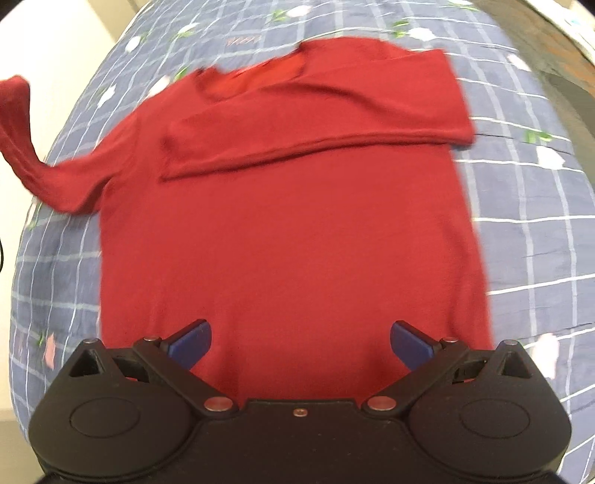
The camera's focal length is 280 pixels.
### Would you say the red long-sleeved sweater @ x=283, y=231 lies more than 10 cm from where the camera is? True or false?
True

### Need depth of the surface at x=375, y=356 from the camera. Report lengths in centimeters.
19.3 cm

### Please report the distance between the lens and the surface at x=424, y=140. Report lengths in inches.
9.5 in

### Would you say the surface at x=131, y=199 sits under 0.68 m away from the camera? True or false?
True

